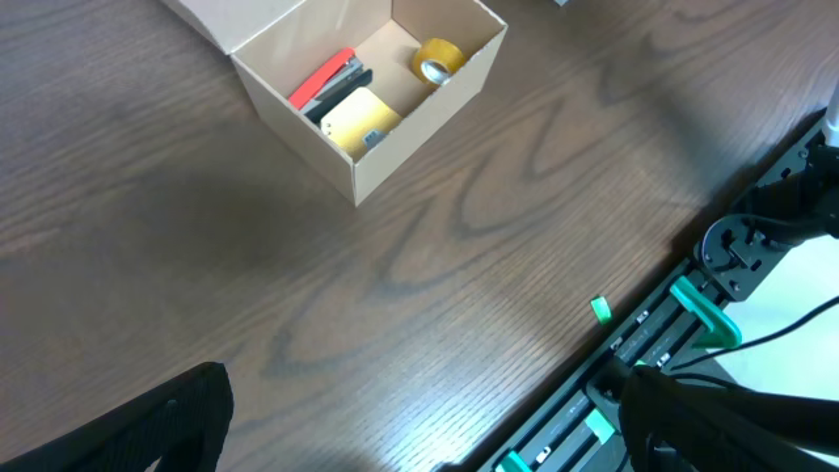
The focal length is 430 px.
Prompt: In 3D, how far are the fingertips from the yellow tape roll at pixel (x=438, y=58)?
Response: About 37.7 cm

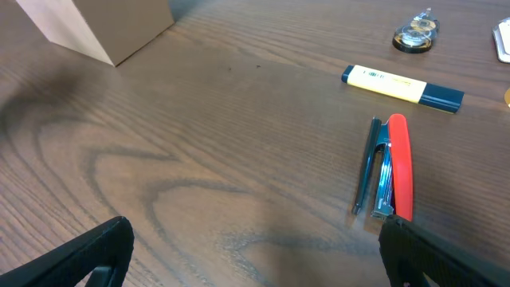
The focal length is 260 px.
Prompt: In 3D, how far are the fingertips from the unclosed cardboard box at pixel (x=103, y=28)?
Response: About 37.2 cm

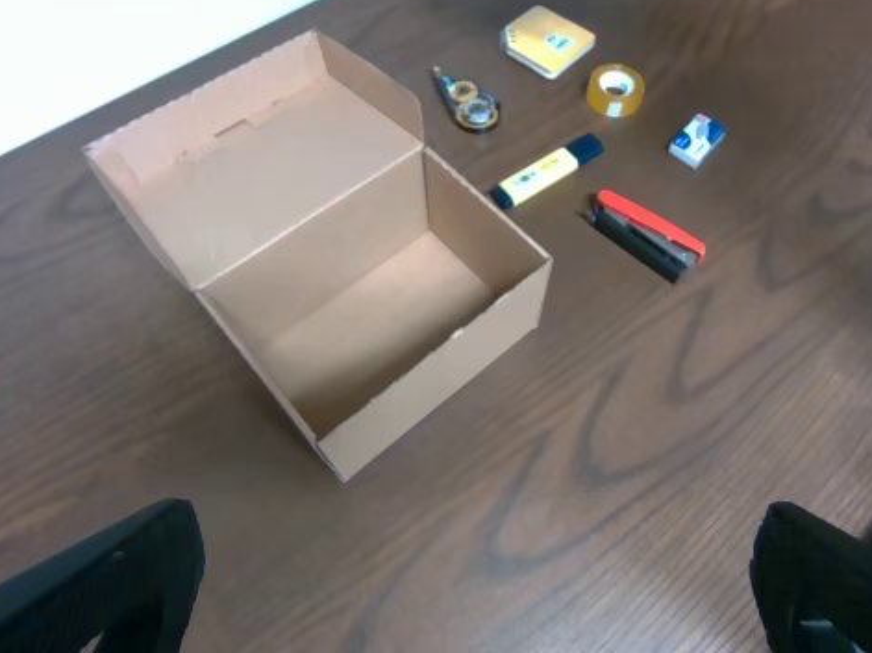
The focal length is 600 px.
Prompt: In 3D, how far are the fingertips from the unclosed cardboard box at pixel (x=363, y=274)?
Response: About 42.4 cm

